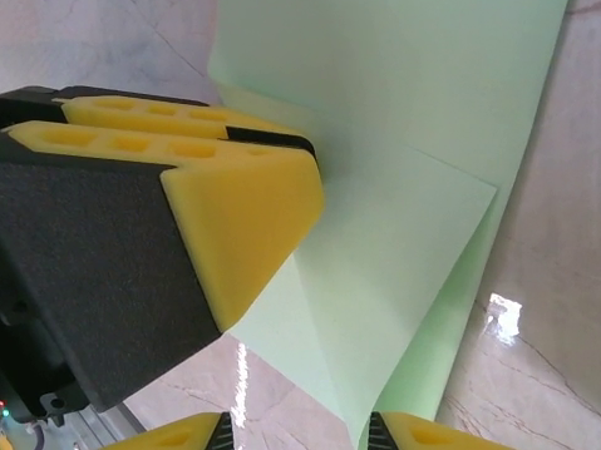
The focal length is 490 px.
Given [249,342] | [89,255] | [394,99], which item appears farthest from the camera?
[249,342]

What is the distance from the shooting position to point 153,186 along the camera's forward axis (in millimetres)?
85

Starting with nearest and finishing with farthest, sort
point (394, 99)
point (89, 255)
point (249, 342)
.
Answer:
point (89, 255) < point (394, 99) < point (249, 342)

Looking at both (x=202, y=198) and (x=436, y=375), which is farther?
(x=436, y=375)

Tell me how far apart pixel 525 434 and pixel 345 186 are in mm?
70

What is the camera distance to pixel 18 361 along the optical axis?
0.108 metres

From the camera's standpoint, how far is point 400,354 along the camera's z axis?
125mm

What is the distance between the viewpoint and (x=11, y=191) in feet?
0.263

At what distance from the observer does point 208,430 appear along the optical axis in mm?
78

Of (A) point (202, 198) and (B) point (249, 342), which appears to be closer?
(A) point (202, 198)

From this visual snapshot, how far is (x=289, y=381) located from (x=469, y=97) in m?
0.109

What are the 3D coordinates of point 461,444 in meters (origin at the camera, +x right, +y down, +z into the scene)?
(0.024, 0.033, 0.073)

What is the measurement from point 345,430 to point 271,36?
0.116 m

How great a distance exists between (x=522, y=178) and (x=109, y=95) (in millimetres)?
105

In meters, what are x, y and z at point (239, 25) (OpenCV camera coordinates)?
(-0.017, -0.055, 0.139)

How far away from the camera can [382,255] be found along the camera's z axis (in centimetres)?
12.2

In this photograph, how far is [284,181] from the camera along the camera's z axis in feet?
0.340

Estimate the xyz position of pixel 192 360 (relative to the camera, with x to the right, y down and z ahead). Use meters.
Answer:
(-0.047, 0.059, 0.212)

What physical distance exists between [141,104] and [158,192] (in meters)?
0.053

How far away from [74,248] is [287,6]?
79mm

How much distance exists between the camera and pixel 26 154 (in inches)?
3.29

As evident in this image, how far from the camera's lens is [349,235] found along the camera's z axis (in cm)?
12.8
